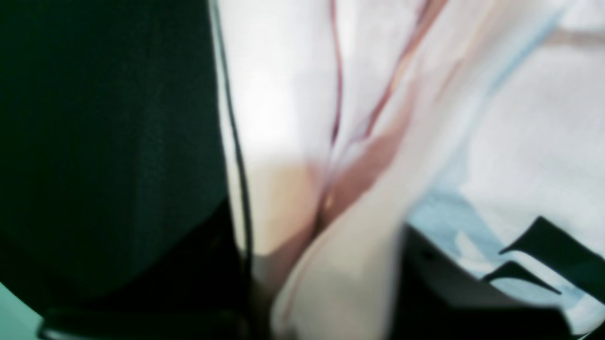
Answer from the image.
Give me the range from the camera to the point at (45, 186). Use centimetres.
about 20.8 centimeters
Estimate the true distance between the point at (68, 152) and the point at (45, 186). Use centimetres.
about 5.1 centimeters
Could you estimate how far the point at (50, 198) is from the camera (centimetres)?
about 21.2 centimeters
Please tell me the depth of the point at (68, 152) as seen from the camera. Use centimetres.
about 18.8 centimeters
